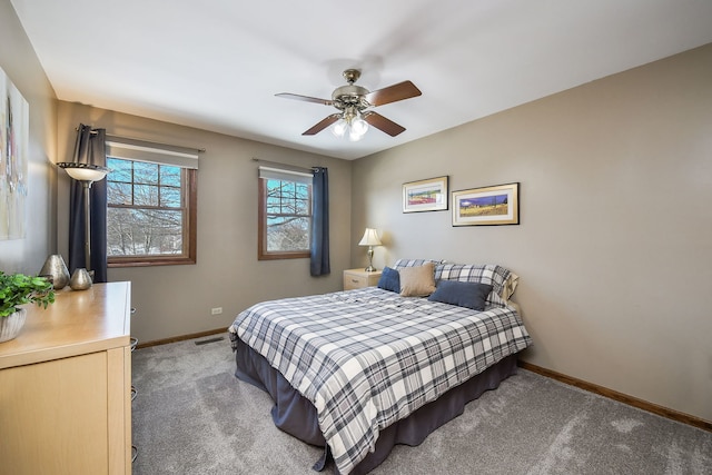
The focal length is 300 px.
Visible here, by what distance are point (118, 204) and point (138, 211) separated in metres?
0.19

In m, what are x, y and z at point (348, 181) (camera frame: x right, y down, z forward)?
(-0.12, -0.96, 5.20)

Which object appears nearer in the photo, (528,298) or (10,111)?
(10,111)

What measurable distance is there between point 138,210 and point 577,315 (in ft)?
15.2

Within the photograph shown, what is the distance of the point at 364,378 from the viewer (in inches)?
65.6

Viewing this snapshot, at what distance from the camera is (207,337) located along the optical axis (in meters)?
3.73

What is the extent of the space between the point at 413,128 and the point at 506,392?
2.93 m

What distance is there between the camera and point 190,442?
1.90 meters

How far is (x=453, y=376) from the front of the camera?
6.91ft

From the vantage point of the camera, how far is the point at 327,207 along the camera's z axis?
477 centimetres

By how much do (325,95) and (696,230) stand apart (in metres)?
3.05

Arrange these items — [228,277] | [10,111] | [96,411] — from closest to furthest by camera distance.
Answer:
[96,411] → [10,111] → [228,277]

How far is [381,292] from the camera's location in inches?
140

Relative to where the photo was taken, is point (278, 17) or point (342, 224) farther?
point (342, 224)

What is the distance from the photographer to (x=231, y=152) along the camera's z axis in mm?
3975

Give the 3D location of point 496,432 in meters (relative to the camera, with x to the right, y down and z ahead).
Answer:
(0.94, 1.30, 2.02)

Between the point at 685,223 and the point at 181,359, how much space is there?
4.45m

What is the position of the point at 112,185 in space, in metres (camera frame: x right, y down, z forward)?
(-2.64, -0.57, 3.28)

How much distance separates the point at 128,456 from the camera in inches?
42.0

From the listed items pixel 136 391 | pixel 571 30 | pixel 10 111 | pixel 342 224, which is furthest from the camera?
pixel 342 224

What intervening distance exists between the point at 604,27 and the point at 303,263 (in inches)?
159

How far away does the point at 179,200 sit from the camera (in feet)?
12.1

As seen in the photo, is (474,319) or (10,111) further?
(474,319)
